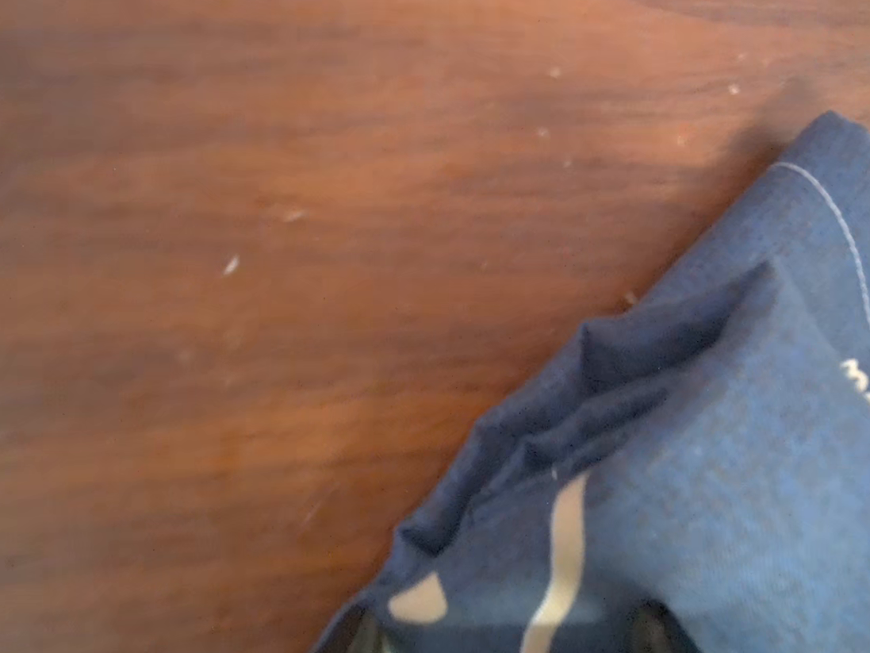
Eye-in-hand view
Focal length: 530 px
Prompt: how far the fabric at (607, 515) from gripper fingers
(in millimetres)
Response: Straight-line range from the fingertips to the fabric: 30 mm.

